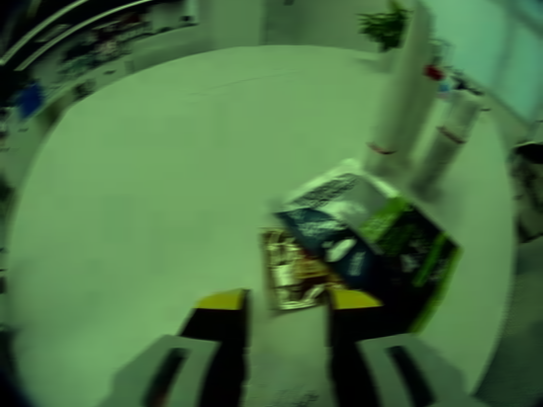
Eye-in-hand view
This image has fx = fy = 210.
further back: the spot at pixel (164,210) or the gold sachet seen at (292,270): the spot at pixel (164,210)
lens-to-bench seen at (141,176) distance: 8 in
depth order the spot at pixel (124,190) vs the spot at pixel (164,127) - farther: the spot at pixel (164,127)
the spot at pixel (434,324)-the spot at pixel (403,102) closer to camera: the spot at pixel (434,324)
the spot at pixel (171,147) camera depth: 9 in
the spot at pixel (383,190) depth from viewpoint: 7 in
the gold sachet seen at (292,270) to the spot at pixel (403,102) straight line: 7 in
